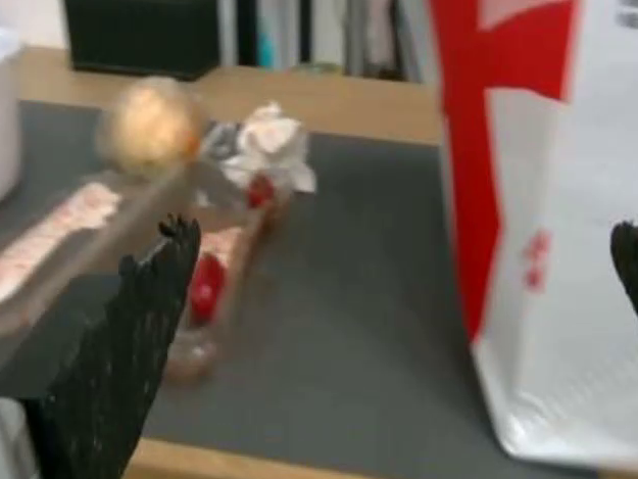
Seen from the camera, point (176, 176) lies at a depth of 0.42 m.
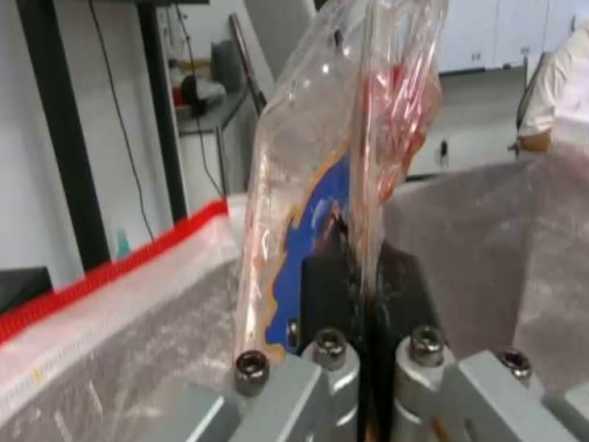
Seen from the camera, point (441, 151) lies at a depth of 2.87 m.
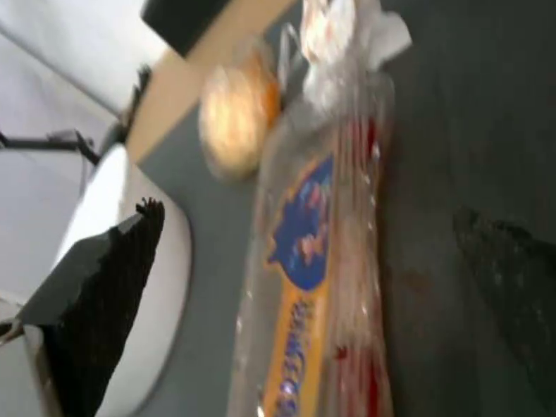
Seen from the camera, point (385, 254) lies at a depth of 0.20 m.
